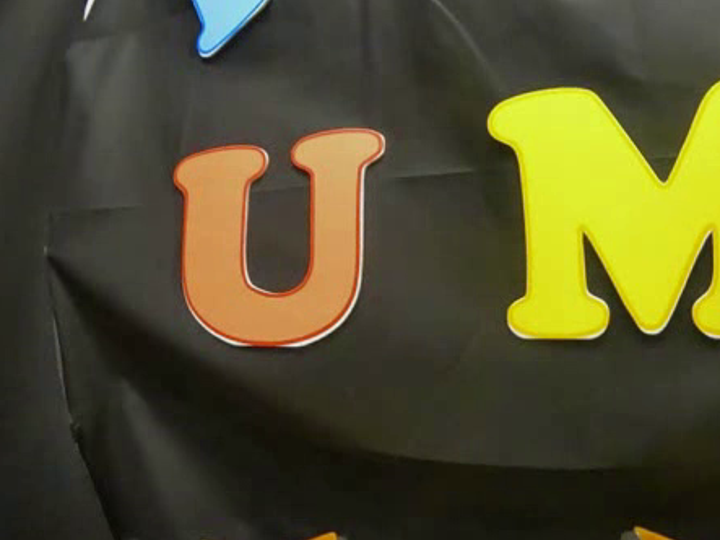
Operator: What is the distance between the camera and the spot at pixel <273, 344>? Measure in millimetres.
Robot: 617 millimetres.
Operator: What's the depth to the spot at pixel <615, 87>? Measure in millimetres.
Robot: 435 millimetres.
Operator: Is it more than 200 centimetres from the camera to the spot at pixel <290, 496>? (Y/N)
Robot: N.
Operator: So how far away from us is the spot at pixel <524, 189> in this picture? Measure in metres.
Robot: 0.489 metres.
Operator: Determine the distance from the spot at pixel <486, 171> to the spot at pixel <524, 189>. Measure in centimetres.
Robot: 4.7 centimetres.
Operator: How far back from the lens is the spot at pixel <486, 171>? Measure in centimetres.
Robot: 51.3 centimetres.
